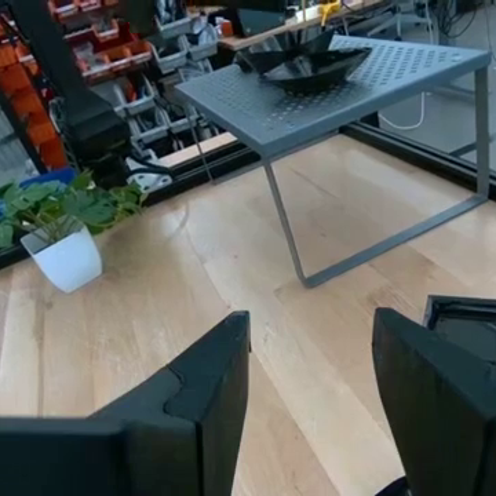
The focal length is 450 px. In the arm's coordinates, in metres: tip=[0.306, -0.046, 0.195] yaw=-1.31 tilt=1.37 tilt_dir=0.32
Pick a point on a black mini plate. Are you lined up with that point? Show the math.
Black mini plate: at (303, 62)
Going straight down, the gripper lands: below the picture
Gap right in the picture ~ 0.023 m
Gap up in the picture ~ 0.375 m
Picture right, in the arm's axes = (cos(yaw), sin(yaw)) = (cos(-1.31), sin(-1.31)) = (0.258, -0.966)
Picture up, in the arm's axes = (-sin(yaw), cos(yaw)) = (0.966, 0.258)
Move = gap right * picture right + gap up * picture up = 0.023 * (0.258, -0.966) + 0.375 * (0.966, 0.258) = (0.368, 0.075) m
New position = tip + move = (0.306, -0.046) + (0.368, 0.075) = (0.674, 0.029) m
Distance to move = sqrt(0.368**2 + 0.075**2) = 0.376 m
Lined up (within 0.02 m)? 0.376 >= 0.02, so no
